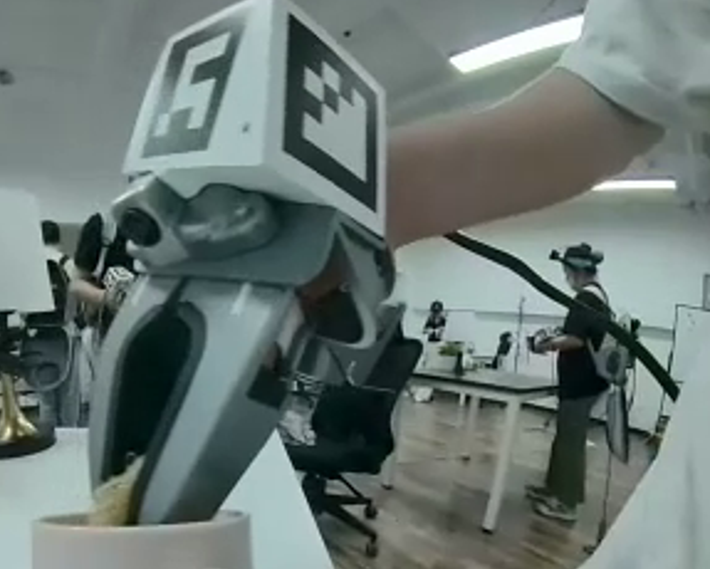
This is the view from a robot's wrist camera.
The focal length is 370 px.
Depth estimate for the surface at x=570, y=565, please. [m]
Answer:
1.42 m
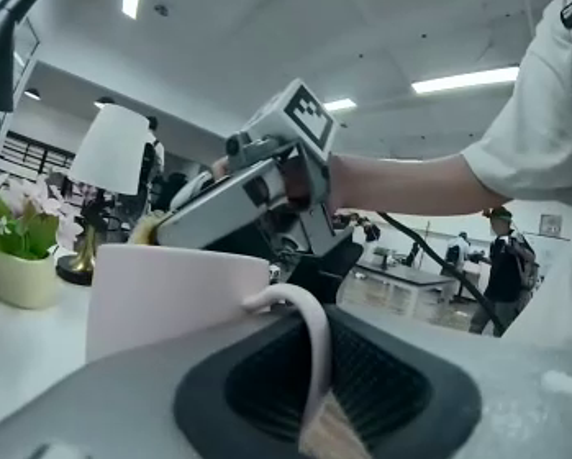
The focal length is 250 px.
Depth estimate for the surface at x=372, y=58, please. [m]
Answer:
2.73 m
